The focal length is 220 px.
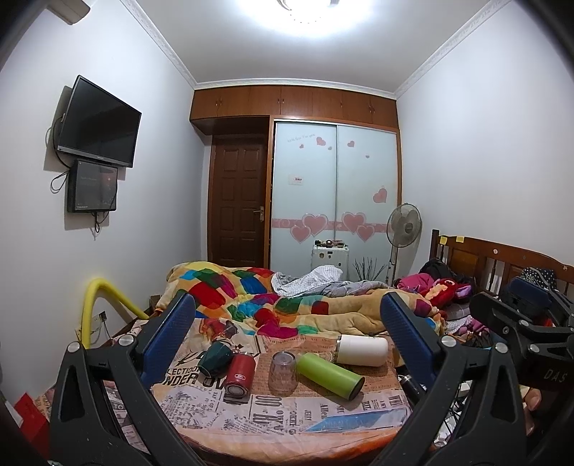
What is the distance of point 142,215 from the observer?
1594mm

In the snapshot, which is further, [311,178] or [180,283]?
[311,178]

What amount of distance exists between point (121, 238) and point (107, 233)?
0.168 meters

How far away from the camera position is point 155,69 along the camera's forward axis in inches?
51.56

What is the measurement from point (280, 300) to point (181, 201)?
191.0 centimetres

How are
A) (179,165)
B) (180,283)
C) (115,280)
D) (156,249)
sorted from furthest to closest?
(179,165)
(156,249)
(115,280)
(180,283)

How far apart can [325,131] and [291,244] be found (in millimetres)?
1369

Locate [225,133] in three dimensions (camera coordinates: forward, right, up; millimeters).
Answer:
(2911, -897, 1420)

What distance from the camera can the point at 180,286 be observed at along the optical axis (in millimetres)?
975

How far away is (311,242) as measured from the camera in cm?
246.3

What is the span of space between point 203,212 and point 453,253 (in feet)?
10.032

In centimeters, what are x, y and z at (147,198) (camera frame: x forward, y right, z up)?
(167.3, -124.5, 28.9)

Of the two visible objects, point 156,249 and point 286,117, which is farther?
point 286,117

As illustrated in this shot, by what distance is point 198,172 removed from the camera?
9.203 ft

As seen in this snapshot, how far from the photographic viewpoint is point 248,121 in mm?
2460

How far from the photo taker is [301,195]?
2.425m

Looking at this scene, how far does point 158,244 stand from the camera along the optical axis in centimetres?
189.2
